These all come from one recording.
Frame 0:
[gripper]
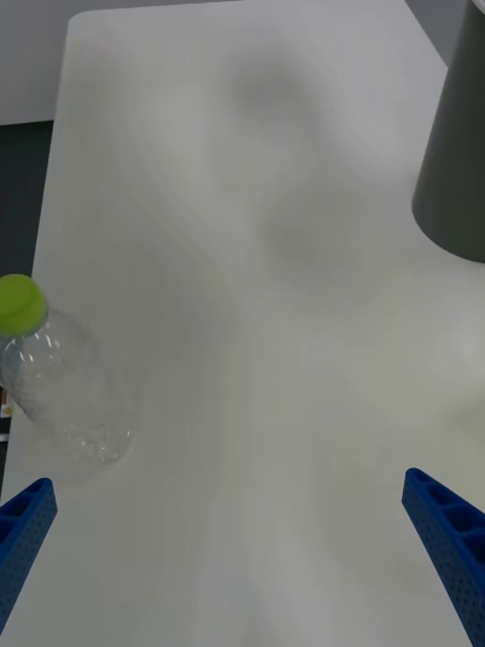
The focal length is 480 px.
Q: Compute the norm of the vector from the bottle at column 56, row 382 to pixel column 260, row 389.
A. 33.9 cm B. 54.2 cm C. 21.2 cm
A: C. 21.2 cm
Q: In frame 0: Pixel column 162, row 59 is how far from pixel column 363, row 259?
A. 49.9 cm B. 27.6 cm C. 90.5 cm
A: A. 49.9 cm
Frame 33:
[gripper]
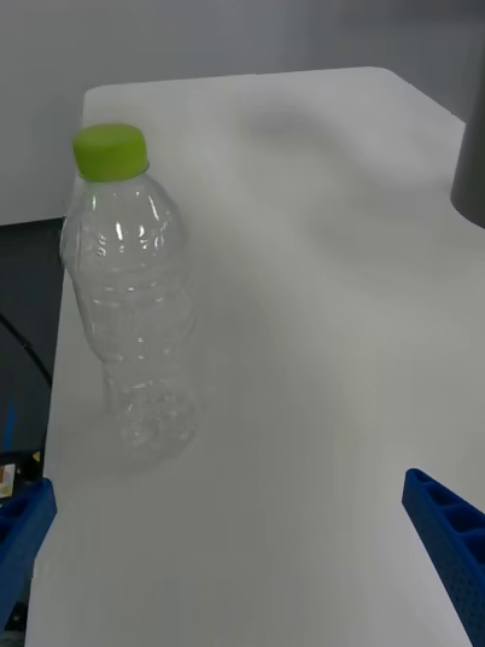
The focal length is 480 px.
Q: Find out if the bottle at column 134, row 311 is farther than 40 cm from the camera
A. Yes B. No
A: B. No
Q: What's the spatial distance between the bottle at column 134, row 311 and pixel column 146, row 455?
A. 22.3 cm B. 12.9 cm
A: B. 12.9 cm
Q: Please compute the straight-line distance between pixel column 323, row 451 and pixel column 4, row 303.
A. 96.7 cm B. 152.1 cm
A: B. 152.1 cm
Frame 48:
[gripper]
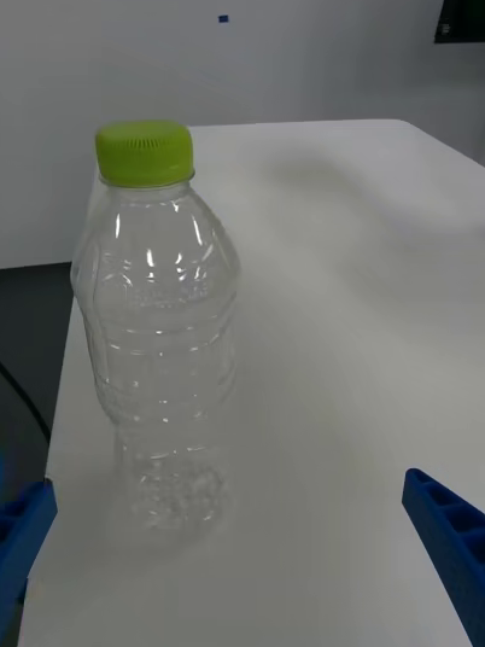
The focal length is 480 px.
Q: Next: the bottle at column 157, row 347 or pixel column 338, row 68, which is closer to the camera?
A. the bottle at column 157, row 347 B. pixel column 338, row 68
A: A. the bottle at column 157, row 347
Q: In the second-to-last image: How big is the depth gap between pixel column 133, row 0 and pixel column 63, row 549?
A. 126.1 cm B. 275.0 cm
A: A. 126.1 cm
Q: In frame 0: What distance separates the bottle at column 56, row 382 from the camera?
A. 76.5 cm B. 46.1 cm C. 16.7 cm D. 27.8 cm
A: D. 27.8 cm
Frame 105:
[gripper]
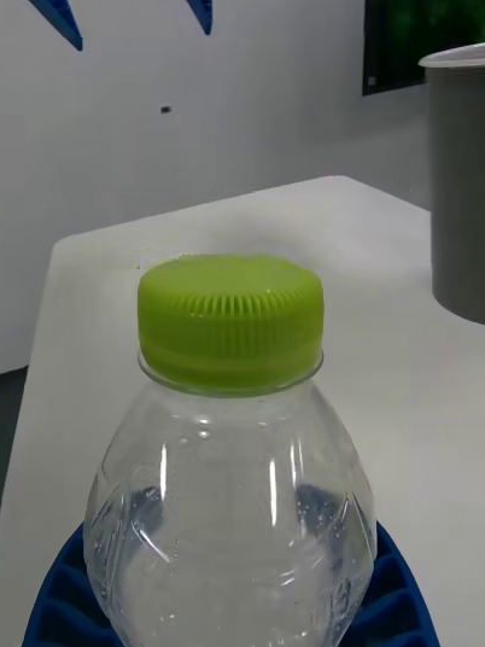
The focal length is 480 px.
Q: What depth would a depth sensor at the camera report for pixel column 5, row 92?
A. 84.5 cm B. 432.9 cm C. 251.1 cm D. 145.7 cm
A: D. 145.7 cm
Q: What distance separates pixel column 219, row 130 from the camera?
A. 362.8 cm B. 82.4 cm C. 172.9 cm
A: C. 172.9 cm
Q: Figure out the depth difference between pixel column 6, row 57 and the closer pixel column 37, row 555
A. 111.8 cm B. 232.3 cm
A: A. 111.8 cm
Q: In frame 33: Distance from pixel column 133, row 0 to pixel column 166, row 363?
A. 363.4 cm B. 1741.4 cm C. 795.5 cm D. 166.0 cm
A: D. 166.0 cm
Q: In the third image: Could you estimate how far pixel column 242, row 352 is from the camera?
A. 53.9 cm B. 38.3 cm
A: B. 38.3 cm
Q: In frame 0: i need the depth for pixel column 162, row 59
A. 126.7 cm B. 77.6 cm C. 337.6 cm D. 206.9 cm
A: B. 77.6 cm
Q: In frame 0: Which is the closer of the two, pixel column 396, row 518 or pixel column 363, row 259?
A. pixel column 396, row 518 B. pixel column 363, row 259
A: A. pixel column 396, row 518
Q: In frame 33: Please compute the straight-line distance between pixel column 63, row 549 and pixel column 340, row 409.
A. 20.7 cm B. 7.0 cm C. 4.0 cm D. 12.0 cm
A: A. 20.7 cm
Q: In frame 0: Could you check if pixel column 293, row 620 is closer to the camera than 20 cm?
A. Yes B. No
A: B. No
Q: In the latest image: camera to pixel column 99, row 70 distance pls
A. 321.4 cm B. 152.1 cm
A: B. 152.1 cm
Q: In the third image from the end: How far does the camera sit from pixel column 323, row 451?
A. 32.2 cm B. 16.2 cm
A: A. 32.2 cm
